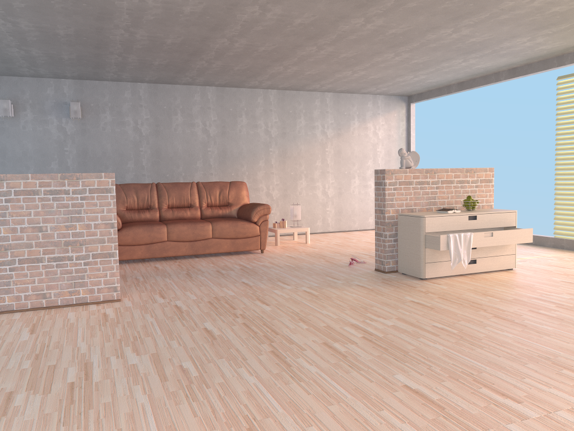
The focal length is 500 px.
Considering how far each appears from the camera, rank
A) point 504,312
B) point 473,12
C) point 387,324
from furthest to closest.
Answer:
point 473,12 > point 504,312 > point 387,324

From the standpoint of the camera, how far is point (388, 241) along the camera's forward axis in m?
5.04

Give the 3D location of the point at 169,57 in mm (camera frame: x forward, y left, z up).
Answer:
(6014, 1427, 1909)

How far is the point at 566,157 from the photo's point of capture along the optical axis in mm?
6352

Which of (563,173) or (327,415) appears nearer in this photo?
(327,415)

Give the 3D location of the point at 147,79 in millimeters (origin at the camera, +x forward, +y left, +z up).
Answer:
(7278, 2039, 1990)

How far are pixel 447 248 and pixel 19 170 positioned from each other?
5.85 metres

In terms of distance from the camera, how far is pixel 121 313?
371 centimetres

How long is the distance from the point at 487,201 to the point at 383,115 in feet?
13.3

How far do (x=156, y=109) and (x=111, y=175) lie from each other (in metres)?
3.89

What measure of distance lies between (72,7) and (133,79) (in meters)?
3.06

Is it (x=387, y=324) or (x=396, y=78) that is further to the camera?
(x=396, y=78)

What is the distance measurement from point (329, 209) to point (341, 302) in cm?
502

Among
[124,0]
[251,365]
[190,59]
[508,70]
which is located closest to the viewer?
[251,365]

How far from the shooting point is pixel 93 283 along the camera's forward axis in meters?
4.02

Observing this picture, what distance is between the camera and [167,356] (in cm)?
279

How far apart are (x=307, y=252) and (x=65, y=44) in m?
3.74

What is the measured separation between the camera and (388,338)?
9.95 feet

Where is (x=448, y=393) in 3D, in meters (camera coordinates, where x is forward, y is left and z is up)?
(2.25, -0.73, -0.80)

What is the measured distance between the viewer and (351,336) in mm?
3078

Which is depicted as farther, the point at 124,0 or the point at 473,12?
the point at 473,12

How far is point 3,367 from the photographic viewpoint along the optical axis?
2670mm

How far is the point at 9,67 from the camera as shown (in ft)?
20.9
